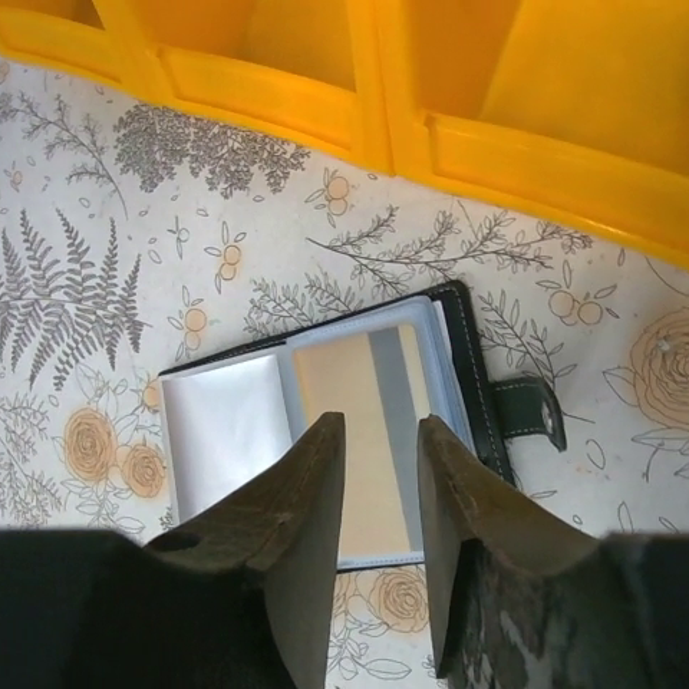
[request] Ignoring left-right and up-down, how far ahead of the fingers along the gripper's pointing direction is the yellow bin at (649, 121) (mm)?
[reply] 113
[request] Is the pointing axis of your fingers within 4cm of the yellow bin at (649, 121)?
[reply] No.
